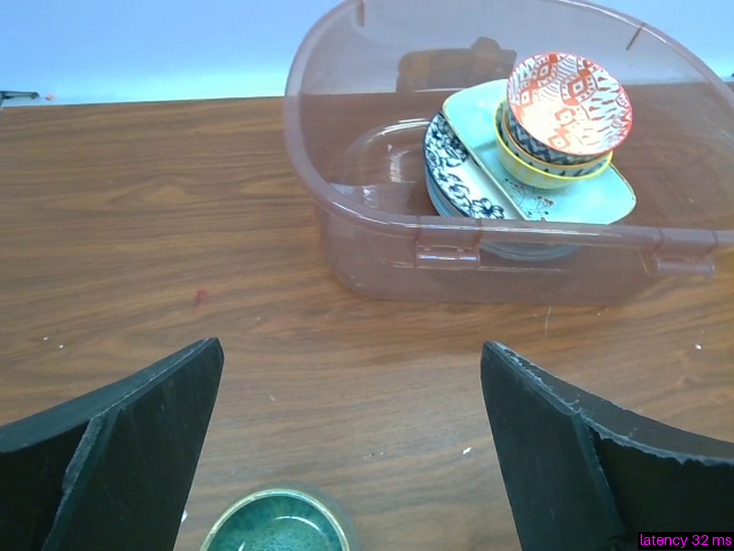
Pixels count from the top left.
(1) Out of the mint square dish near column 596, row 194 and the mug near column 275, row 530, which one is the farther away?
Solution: I think the mint square dish.
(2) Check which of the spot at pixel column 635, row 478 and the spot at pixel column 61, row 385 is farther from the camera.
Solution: That's the spot at pixel column 61, row 385.
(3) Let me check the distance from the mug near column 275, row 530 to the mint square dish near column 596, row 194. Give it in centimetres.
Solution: ~43.3 cm
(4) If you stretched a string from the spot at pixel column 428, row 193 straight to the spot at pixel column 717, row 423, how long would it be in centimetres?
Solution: Approximately 36.8 cm.
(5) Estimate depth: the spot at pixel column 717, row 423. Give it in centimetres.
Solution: It's roughly 41.6 cm from the lens.
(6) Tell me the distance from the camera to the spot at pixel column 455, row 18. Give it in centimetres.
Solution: Approximately 49.1 cm.
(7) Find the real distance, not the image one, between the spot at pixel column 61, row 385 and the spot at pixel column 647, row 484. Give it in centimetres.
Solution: I get 44.6 cm.
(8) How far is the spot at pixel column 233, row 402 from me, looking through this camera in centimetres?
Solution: The camera is 38.5 cm from the spot at pixel column 233, row 402.
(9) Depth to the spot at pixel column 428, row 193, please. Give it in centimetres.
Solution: About 52.6 cm.
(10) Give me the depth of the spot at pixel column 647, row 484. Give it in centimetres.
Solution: The spot at pixel column 647, row 484 sits about 6.0 cm away.
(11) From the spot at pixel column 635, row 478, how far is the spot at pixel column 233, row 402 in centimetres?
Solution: Straight line: 36.8 cm.
